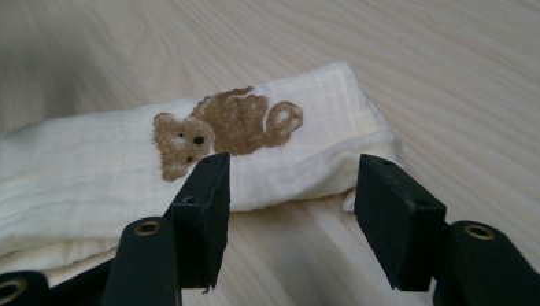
**Question:** Estimate the distance that separates the spot at (x=273, y=218) and the spot at (x=417, y=98). (in centimeters) Just the number.
**Answer:** 11.1

**Question:** What depth would a depth sensor at the camera report for the spot at (x=417, y=98), in centimeters? Just the number.
**Answer:** 17.4

**Question:** By what amount is the spot at (x=367, y=19) deeper than the spot at (x=350, y=277), in centimeters? Just the number.
**Answer:** 9.6

**Question:** Camera-to-spot at (x=341, y=85) range, in centimeters? Just the number.
**Answer:** 15.5

**Question:** How far away from the viewer does the spot at (x=344, y=107) sit, in centimeters? Just the number.
**Answer:** 14.9

**Question:** Is the spot at (x=273, y=218) nearer than 9 cm to the camera or not?
**Answer:** nope

**Question:** So how far away from us is the spot at (x=428, y=174) in this picture, in centimeters? Just the number.
**Answer:** 14.6

**Question:** Tell me the distance between the spot at (x=428, y=174) and the spot at (x=341, y=85). (in centimeters) Just the number.
**Answer:** 6.1

